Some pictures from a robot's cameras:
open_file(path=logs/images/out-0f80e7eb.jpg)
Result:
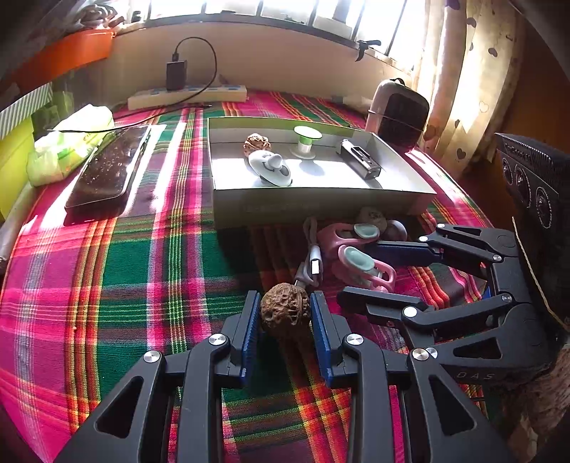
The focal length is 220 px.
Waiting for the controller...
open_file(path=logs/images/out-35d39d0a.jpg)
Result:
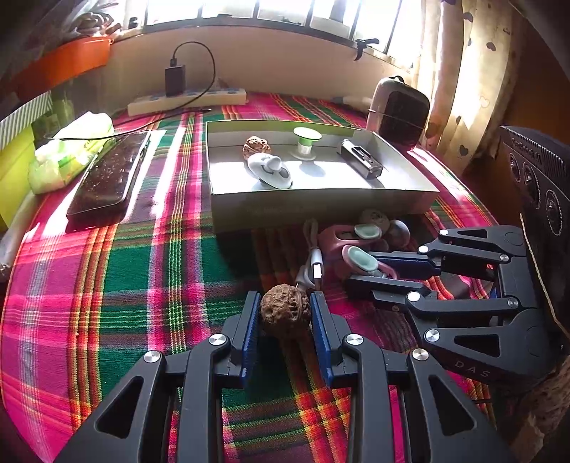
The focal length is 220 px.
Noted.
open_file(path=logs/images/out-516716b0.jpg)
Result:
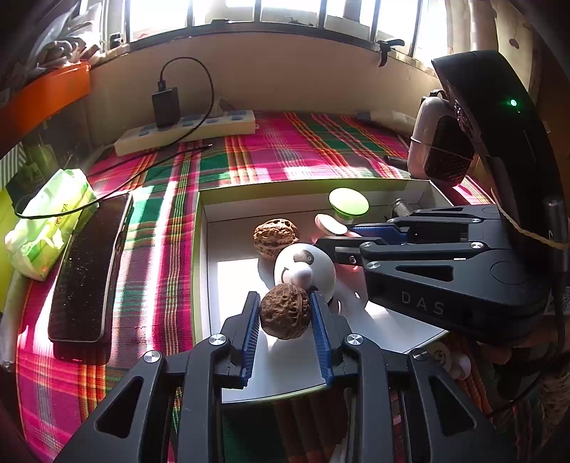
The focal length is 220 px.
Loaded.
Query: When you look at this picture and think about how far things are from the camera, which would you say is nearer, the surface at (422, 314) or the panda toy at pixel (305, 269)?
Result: surface at (422, 314)
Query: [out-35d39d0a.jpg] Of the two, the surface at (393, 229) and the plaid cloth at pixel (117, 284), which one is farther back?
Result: surface at (393, 229)
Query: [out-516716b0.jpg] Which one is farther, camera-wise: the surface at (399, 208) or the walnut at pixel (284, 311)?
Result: surface at (399, 208)
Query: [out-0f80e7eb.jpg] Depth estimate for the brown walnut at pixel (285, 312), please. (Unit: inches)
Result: 4.1
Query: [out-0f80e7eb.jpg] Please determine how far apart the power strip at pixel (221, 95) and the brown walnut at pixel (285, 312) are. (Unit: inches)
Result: 17.1
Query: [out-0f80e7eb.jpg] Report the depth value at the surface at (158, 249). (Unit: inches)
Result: 5.4
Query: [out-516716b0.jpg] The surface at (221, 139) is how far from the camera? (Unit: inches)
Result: 12.3
